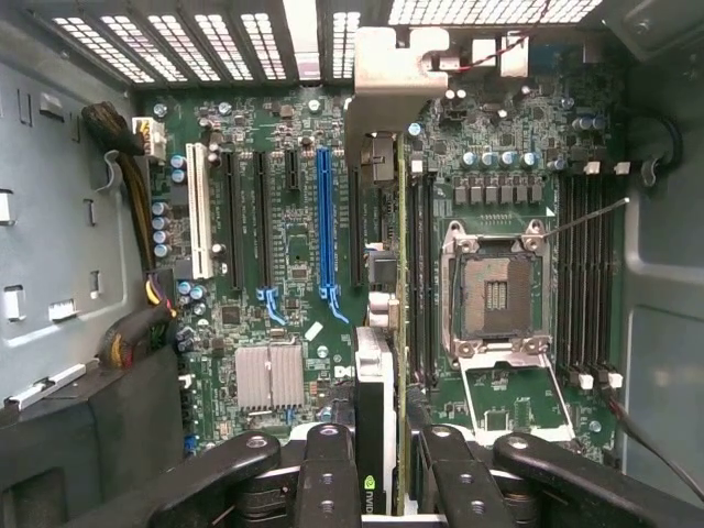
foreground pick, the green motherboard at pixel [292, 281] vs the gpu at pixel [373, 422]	gpu
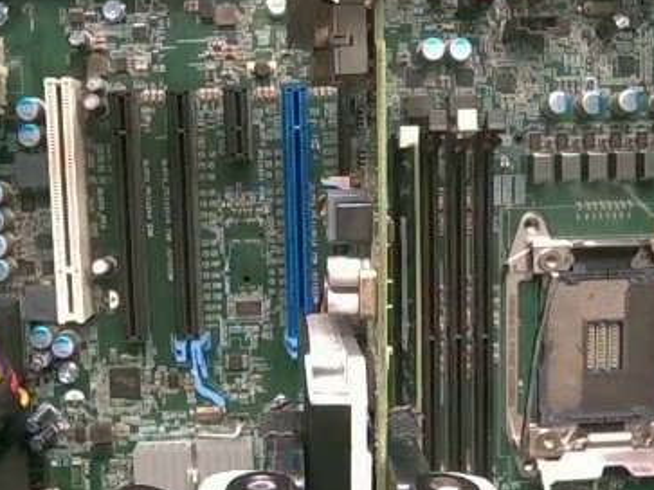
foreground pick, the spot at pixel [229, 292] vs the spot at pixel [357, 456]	spot at pixel [357, 456]
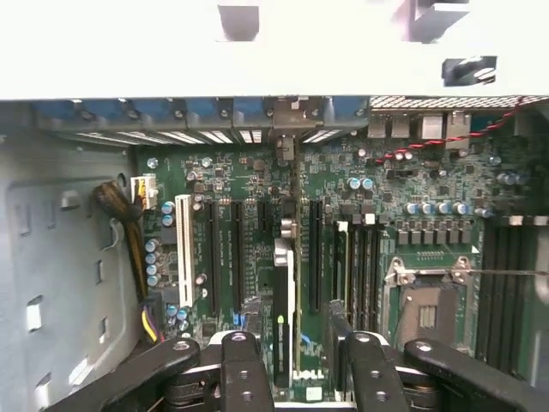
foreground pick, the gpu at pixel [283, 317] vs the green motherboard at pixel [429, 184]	gpu
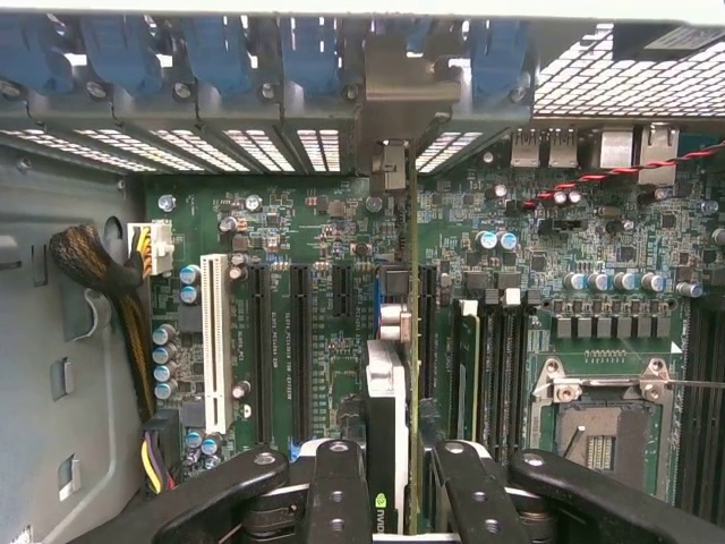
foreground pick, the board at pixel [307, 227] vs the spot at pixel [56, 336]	spot at pixel [56, 336]
